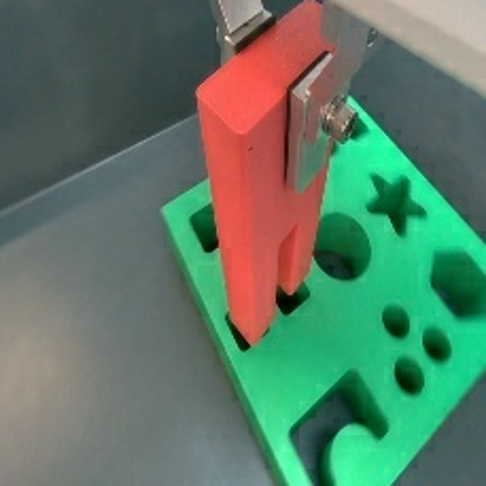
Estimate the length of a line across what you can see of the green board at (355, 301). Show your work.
Real size ≈ 23.6 cm
Edges: (227, 368), (478, 239)
Size in pixels = √((478 - 227)² + (368 - 239)²) = 282 px
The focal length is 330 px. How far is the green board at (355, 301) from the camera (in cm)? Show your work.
Distance from the camera = focal length × real size / size in pixels = 330 × 23.6 / 282 = 27.6 cm
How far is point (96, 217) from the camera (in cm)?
34.9
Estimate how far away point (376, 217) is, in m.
0.302
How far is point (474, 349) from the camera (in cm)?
25.1
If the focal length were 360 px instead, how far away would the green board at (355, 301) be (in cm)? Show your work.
Distance from the camera = focal length × real size / size in pixels = 360 × 23.6 / 282 = 30.1 cm
